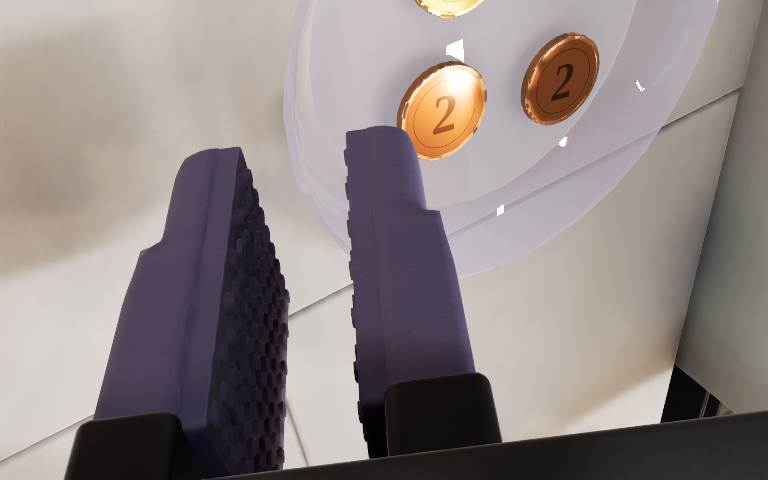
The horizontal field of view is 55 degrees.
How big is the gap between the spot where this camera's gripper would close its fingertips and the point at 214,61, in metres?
0.039

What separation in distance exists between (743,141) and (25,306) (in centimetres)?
22.9

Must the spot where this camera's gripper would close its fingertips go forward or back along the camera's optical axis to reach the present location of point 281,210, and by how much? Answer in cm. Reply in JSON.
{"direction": "forward", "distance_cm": 4.0}

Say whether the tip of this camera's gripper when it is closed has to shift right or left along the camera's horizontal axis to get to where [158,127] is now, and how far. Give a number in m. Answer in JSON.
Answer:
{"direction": "left", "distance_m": 0.032}

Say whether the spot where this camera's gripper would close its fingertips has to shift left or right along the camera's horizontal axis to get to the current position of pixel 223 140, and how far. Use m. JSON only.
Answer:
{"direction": "left", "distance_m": 0.021}

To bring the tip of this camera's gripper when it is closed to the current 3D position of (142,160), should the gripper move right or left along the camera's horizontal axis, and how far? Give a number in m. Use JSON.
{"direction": "left", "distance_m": 0.035}

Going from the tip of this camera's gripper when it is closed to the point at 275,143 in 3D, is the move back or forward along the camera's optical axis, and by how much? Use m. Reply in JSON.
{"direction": "forward", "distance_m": 0.029}

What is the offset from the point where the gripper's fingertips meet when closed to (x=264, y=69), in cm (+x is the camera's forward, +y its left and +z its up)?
(1.8, 1.2, 3.1)

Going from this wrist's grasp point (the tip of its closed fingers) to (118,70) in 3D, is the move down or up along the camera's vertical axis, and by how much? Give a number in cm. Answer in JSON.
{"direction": "up", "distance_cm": 2.8}

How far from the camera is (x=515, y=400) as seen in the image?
0.921 feet

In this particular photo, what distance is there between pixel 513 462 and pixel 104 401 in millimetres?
47

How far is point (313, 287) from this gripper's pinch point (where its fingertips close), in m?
0.062

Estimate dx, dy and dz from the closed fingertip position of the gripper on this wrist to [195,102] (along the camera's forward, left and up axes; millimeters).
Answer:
(14, 25, 24)

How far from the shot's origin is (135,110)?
0.456 ft

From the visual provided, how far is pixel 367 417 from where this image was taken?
0.082 meters

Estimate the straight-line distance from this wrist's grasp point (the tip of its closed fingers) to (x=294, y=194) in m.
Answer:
0.041

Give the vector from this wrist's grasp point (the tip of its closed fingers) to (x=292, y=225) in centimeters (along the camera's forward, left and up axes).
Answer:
(4.4, 0.9, 0.0)

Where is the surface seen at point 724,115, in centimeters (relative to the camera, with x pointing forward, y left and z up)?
(24.9, -11.5, 4.2)

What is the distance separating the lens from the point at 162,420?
0.079 meters

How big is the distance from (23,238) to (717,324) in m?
0.269
